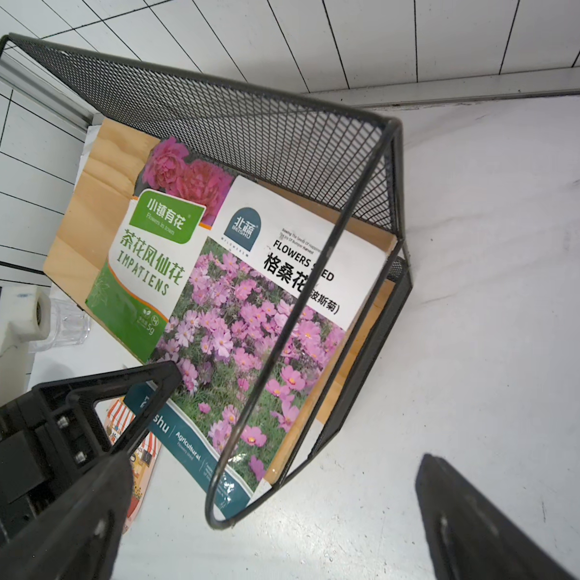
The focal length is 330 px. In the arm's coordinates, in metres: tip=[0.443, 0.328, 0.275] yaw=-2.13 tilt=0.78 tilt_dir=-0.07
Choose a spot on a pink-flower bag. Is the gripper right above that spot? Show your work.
Pink-flower bag: at (248, 322)
Spot straight below the gripper: (385, 398)
Error right in the picture ~ -0.059 m
Error up in the picture ~ 0.054 m
Picture right, in the arm's axes = (cos(yaw), sin(yaw)) = (cos(-2.13), sin(-2.13)) = (-0.531, -0.848)
Picture up, in the arm's axes = (-sin(yaw), cos(yaw)) = (0.848, -0.531)
Move = error right * picture right + error up * picture up = -0.059 * (-0.531, -0.848) + 0.054 * (0.848, -0.531) = (0.077, 0.021) m
Goal = tip + move = (0.443, 0.328) + (0.077, 0.021) = (0.520, 0.349) m
Length of the move = sqrt(0.077**2 + 0.021**2) = 0.080 m
Lined up (within 0.02 m)? 0.080 >= 0.02, so no
